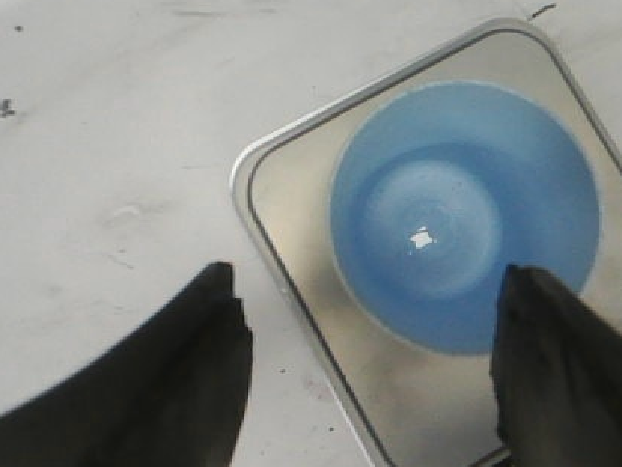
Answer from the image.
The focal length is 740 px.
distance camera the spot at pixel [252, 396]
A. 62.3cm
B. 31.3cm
B
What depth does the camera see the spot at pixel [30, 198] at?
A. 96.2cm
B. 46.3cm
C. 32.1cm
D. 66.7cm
C
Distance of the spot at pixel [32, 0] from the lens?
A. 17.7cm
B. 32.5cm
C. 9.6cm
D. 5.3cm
B
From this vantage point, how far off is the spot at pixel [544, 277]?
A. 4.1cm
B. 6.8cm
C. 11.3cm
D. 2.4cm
C
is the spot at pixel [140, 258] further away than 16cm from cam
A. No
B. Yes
B
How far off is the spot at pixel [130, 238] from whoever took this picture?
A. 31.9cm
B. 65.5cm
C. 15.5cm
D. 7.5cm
A
